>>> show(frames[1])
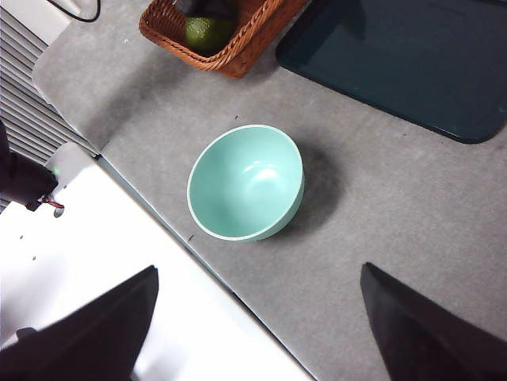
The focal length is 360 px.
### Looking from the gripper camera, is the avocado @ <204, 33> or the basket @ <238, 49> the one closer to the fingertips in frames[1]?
The basket.

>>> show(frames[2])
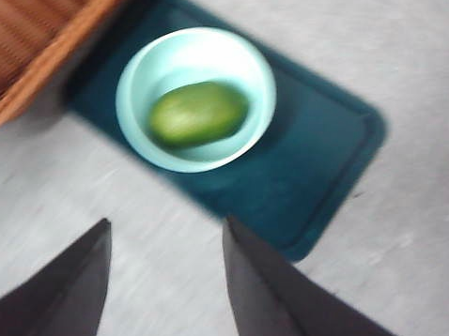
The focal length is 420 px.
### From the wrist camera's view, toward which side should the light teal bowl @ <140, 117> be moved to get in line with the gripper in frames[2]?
Right.

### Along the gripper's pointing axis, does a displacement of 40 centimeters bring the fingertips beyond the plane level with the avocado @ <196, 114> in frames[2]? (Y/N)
Y.

